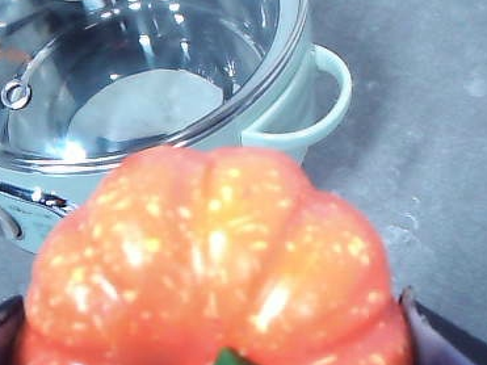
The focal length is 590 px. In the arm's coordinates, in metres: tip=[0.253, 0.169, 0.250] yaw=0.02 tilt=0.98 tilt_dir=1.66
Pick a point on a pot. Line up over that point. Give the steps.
Pot: at (135, 42)
Where the gripper would land: (210, 311)
Error right in the image: about -0.080 m
Error up in the image: about 0.319 m
Image right, in the arm's axes = (cos(yaw), sin(yaw)) = (cos(0.02), sin(0.02)) = (1.000, 0.020)
Image up, in the arm's axes = (-sin(yaw), cos(yaw)) = (-0.020, 1.000)
Move = error right * image right + error up * image up = -0.080 * (1.000, 0.020) + 0.319 * (-0.020, 1.000) = (-0.086, 0.317) m
New position = tip + move = (0.253, 0.169) + (-0.086, 0.317) = (0.167, 0.486) m
Length of the move = sqrt((-0.086)^2 + 0.317^2) = 0.328 m
Lined up before the move (within 0.02 m)? 0.328 >= 0.02, so no
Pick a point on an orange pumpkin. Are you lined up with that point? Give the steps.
Orange pumpkin: at (214, 305)
Where the gripper would land: (210, 311)
Error right in the image: about 0.003 m
Error up in the image: about -0.012 m
Image right, in the arm's axes = (cos(yaw), sin(yaw)) = (cos(0.02), sin(0.02)) = (1.000, 0.020)
Image up, in the arm's axes = (-sin(yaw), cos(yaw)) = (-0.020, 1.000)
Move = error right * image right + error up * image up = 0.003 * (1.000, 0.020) + (-0.012) * (-0.020, 1.000) = (0.003, -0.012) m
New position = tip + move = (0.253, 0.169) + (0.003, -0.012) = (0.256, 0.157) m
Length of the move = sqrt(0.003^2 + (-0.012)^2) = 0.012 m
Lined up (within 0.02 m)? 0.012 < 0.02, so yes
